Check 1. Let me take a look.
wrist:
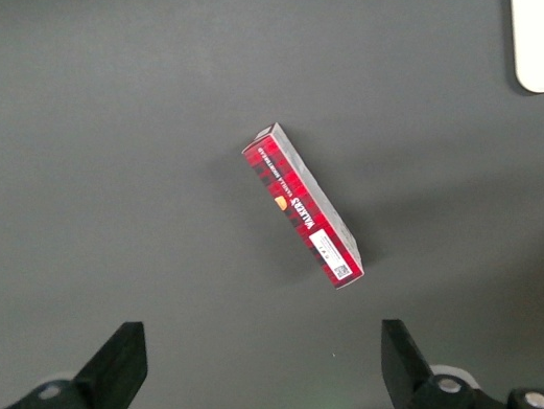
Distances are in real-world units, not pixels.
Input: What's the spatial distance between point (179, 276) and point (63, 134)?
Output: 26.5 centimetres.
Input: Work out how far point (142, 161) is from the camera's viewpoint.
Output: 58.4 centimetres.
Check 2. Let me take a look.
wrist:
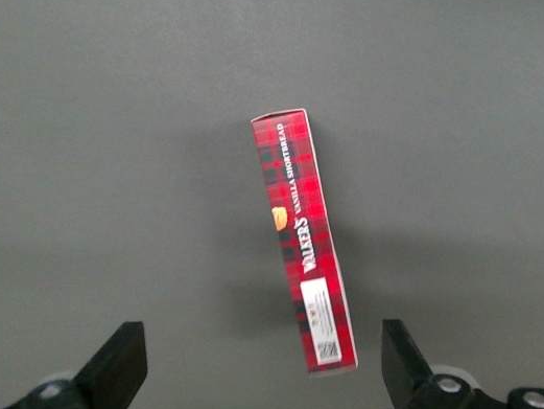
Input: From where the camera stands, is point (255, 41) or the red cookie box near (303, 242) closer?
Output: The red cookie box near (303, 242).
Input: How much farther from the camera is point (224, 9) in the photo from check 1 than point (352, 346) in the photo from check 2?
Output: 18.3 centimetres.
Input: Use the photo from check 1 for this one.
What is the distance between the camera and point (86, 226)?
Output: 62.1 centimetres.
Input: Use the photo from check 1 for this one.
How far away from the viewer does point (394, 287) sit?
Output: 62.2 centimetres.
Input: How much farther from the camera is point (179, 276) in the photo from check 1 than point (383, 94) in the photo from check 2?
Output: 25.8 centimetres.
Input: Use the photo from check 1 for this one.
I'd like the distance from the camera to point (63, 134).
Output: 57.8 centimetres.
